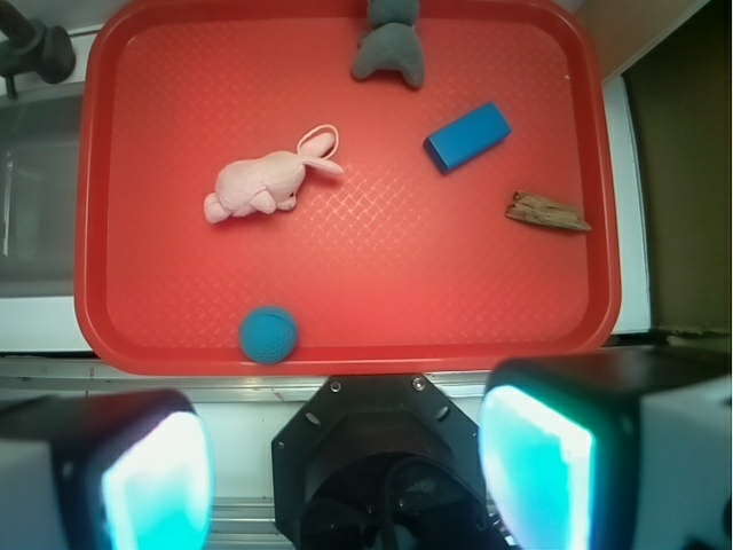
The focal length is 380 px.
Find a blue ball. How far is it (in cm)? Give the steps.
Location: (268, 331)
Endpoints: (239, 335), (297, 335)
Size in pixels = 297 - 239 = 58 px
Physical size ≈ 3.9 cm
Distance = focal length × physical size / size in pixels = 380 × 3.9 / 58 = 25.6 cm
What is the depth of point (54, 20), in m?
0.28
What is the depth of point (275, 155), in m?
0.26
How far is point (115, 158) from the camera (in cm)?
28.4
